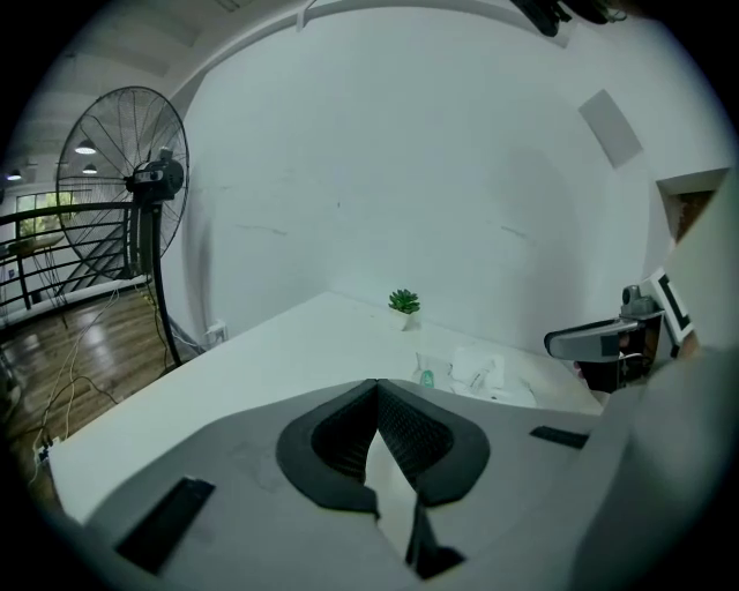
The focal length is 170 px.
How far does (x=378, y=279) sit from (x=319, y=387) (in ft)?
1.079

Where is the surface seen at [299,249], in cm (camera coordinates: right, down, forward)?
(-22.6, -14.1, 50.1)

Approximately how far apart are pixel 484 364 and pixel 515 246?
34.0 centimetres

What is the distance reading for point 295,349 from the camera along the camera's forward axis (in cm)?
23.7

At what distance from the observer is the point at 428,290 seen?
0.444 meters

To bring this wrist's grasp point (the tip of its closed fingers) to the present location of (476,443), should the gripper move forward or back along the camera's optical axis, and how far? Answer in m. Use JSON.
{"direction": "back", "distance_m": 0.067}

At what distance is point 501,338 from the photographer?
0.424 metres

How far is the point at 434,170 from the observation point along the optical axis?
1.213 feet

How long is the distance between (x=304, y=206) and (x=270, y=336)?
40.1 cm

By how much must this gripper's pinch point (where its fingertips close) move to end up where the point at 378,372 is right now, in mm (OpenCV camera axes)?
(-1, 56, 128)

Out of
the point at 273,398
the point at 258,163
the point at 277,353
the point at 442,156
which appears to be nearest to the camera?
the point at 273,398

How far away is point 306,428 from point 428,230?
44.8 cm

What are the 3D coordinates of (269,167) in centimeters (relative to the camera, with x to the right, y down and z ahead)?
(-35.1, -43.5, 46.1)

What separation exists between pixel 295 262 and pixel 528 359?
0.747 metres

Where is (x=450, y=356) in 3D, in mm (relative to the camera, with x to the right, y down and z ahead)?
(156, 121, 324)

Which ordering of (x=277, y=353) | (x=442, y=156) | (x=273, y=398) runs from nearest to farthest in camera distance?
(x=273, y=398)
(x=277, y=353)
(x=442, y=156)

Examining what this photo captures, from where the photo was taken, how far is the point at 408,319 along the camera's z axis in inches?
14.35

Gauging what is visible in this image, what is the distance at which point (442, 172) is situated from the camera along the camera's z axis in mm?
367

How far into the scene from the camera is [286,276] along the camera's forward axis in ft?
1.748

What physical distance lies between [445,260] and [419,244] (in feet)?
0.250

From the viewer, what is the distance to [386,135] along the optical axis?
0.370 meters

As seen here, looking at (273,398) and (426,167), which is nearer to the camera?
(273,398)

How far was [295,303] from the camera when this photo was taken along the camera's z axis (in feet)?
1.796

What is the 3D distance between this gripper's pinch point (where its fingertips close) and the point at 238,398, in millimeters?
157

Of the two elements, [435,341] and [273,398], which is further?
[435,341]

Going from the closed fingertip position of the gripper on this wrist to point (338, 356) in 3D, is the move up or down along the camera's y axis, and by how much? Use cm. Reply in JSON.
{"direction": "down", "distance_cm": 3.7}

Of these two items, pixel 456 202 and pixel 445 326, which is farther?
pixel 445 326
